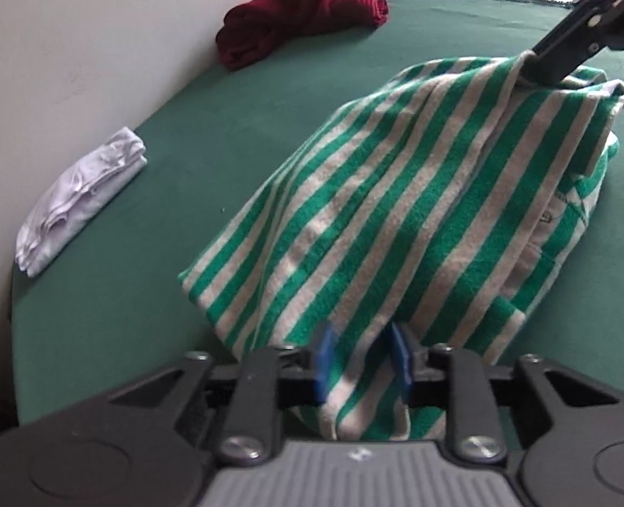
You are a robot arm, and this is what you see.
Query: The spot at (402, 168) — depth? No need to be exact.
Result: 19 centimetres
Query: What's the depth of the spot at (596, 40) in this frame? No need to be exact.
Result: 13 centimetres
Query: For this photo, is the spot at (390, 431) or the spot at (44, 396) closer to the camera?
Result: The spot at (390, 431)
